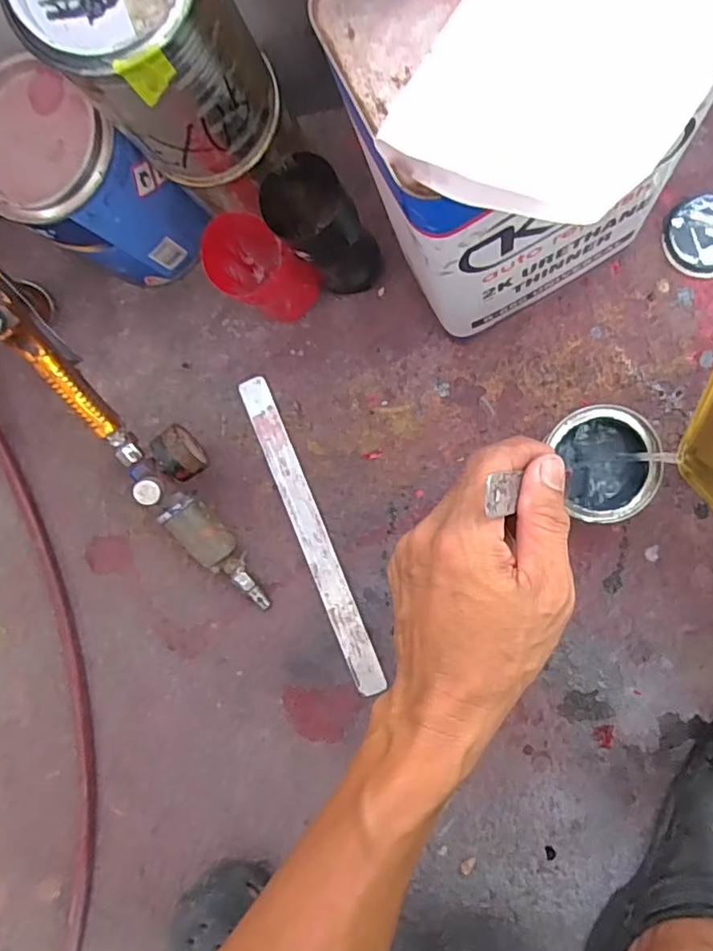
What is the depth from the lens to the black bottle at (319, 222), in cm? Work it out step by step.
Opposite edges: (286, 158), (366, 291)
Real size parallel to the image plane ~ 11.2 cm
Apparent size = sqrt((366 - 286)**2 + (291 - 158)**2) = 155 px
Focal length ~ 590 px
Depth = focal length * real size / apparent size = 590 * 11.2 / 155 = 42.6 cm
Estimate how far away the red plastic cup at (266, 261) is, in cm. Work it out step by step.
Opposite edges: (207, 223), (304, 315)
Real size parallel to the image plane ~ 9.8 cm
Apparent size = sqrt((304 - 207)**2 + (315 - 223)**2) = 134 px
Depth = focal length * real size / apparent size = 590 * 9.8 / 134 = 43.1 cm
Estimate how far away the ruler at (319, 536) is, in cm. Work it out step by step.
Opposite edges: (249, 378), (375, 695)
Real size parallel to the image plane ~ 28.8 cm
Apparent size = sqrt((375 - 249)**2 + (695 - 378)**2) = 341 px
Depth = focal length * real size / apparent size = 590 * 28.8 / 341 = 49.8 cm
